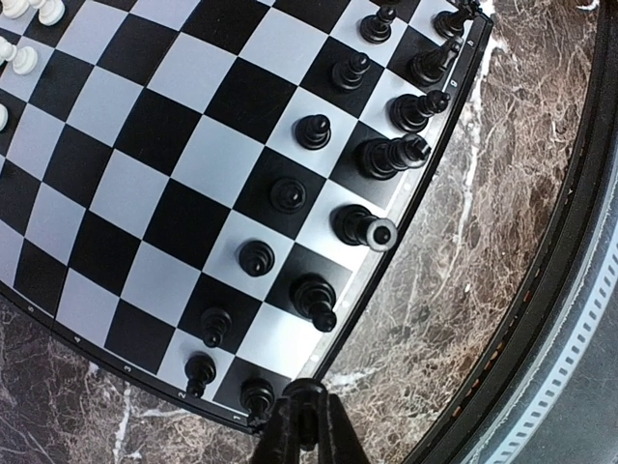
Input: Relative to the camera, is the spot at column 246, row 94 farther off than the spot at column 486, row 138?
Output: no
Input: Quick one: depth of the spot at column 561, row 273 (millimeters)?
Output: That's 194 millimetres.
Input: what is distance of the spot at column 508, row 217 to the camera
(in millimeters)
Output: About 181 millimetres from the camera.
Input: Is the spot at column 447, row 163 nearer the camera than the spot at column 386, row 119 is?
Output: no
Input: What's the range from the camera to the spot at column 76, row 12 (millimeters)?
Output: 120 millimetres.
